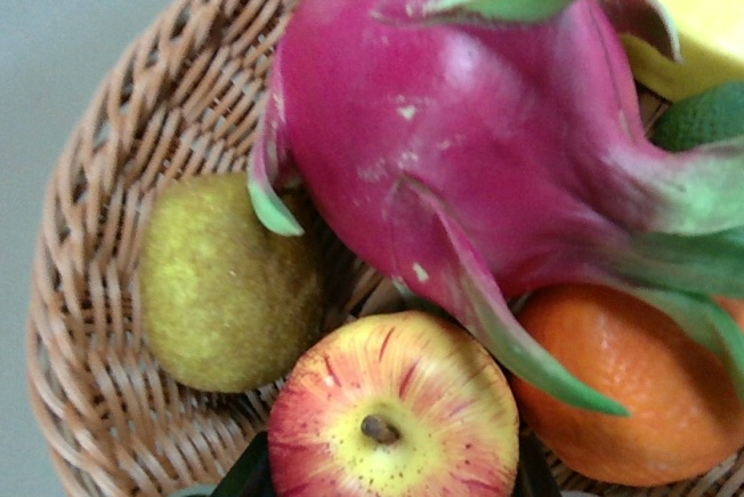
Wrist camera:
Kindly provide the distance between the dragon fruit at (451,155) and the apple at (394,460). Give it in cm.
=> 7.4 centimeters
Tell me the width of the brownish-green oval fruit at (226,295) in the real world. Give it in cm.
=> 5.4 centimeters
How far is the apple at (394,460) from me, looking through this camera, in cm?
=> 12.6 centimeters
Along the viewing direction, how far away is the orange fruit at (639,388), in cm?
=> 13.1 centimeters
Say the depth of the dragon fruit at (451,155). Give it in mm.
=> 112 millimeters
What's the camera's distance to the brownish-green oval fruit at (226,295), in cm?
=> 14.0 centimeters
